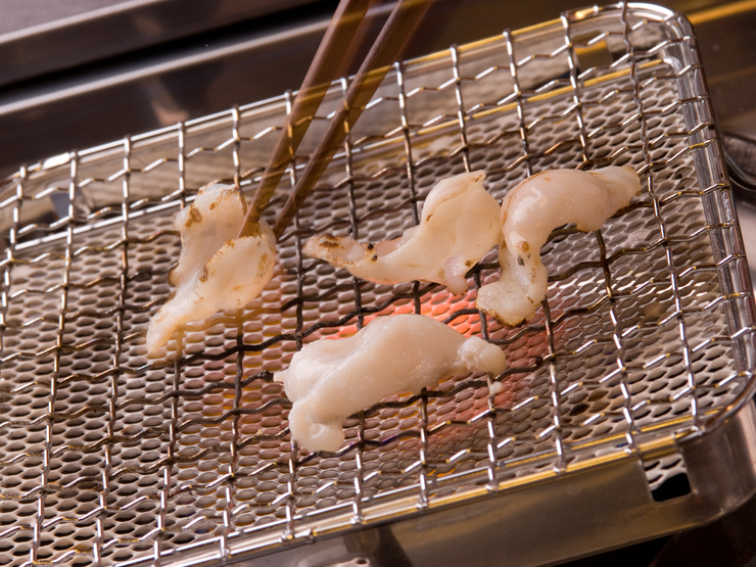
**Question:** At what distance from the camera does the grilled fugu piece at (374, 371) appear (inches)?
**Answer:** 11.4 in.

